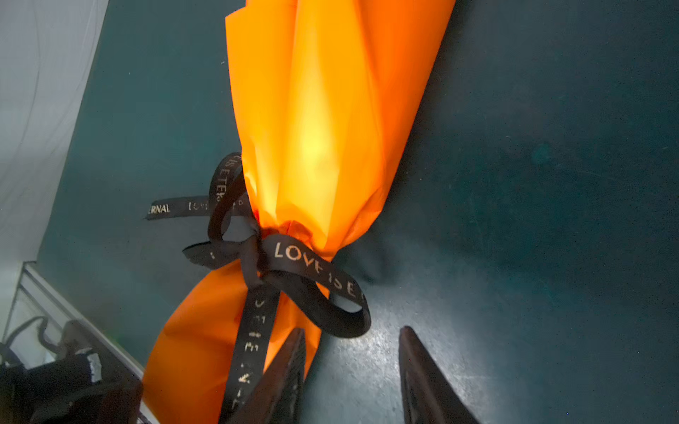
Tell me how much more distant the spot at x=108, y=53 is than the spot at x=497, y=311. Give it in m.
About 0.285 metres.
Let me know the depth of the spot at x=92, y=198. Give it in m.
The spot at x=92, y=198 sits about 0.424 metres away.
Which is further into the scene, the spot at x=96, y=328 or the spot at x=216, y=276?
It's the spot at x=96, y=328.
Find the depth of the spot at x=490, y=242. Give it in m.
It's 0.185 metres away.
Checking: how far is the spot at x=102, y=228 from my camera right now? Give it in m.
The depth is 0.401 metres.
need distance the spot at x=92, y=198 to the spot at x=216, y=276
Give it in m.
About 0.422 metres apart.
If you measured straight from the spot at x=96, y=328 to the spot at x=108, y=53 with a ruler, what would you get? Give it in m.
approx 0.474 metres
